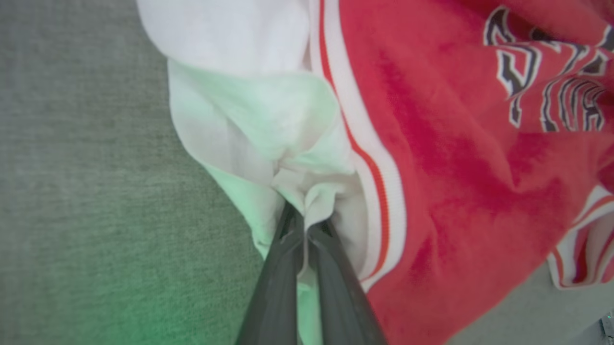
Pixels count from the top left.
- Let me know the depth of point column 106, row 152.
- 7.4cm
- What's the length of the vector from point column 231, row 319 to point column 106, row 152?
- 7.5cm
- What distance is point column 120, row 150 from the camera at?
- 7.6cm
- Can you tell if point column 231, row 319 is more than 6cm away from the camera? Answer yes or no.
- yes
